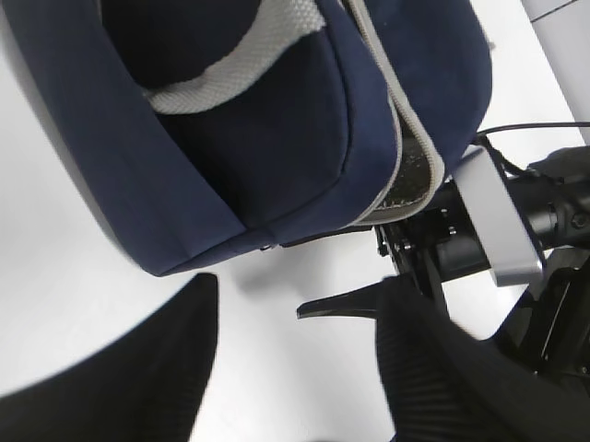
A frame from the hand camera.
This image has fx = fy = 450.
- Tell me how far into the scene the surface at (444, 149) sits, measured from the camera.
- ~0.234 metres
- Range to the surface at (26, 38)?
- ~0.264 metres
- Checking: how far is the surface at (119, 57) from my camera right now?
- ~0.205 metres
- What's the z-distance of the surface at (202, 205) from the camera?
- ~0.225 metres
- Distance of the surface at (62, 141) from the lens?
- ~0.294 metres
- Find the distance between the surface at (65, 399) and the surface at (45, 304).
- ~0.246 metres
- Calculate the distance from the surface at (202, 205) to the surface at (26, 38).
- ~0.152 metres
